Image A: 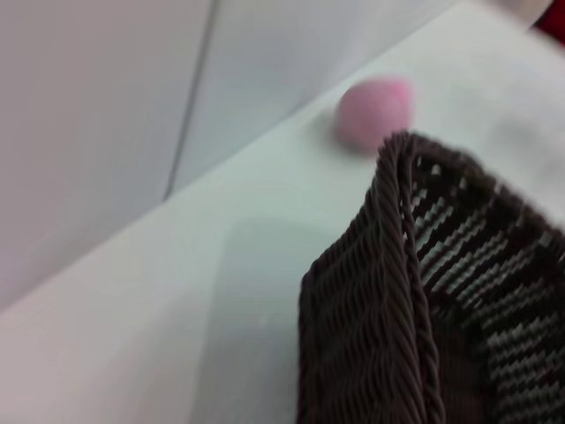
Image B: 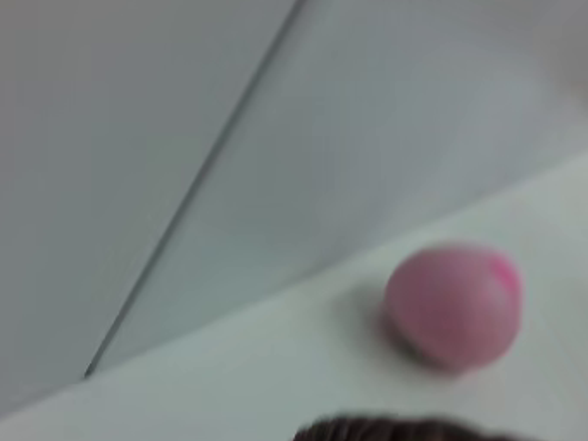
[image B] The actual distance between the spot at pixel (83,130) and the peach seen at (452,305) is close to 26.5 centimeters.
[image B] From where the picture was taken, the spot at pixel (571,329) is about 61.5 centimeters away.
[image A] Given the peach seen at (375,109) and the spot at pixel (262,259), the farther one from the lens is the peach seen at (375,109).
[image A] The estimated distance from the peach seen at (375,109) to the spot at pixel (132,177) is 21.8 centimeters.
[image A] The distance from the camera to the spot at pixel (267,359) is 32.7 centimeters.
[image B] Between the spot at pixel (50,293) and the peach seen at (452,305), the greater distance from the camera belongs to the peach seen at (452,305).
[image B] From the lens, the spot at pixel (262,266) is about 46.5 centimeters away.
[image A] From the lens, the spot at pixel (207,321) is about 33.2 centimeters away.
